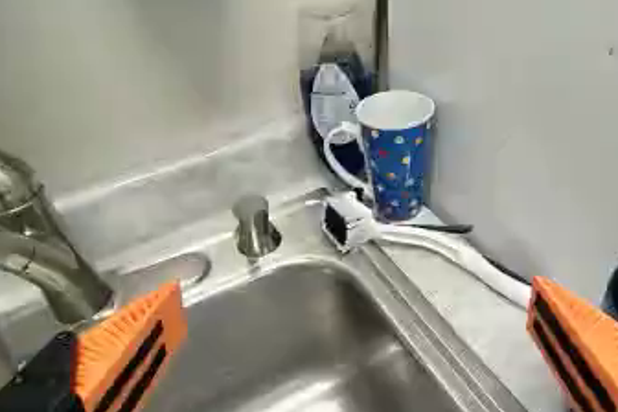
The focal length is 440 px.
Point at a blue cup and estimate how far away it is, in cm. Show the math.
Pixel: (400, 168)
Endpoints: (372, 199), (382, 92)
Apparent span = sqrt((382 - 372)**2 + (199 - 92)**2) = 107 px
Physical span ~ 12.8 cm
Distance = focal length * physical span / apparent span = 440 * 12.8 / 107 = 52.6 cm
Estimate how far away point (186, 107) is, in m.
0.52
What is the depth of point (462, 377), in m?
0.39
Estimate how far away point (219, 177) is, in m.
0.56
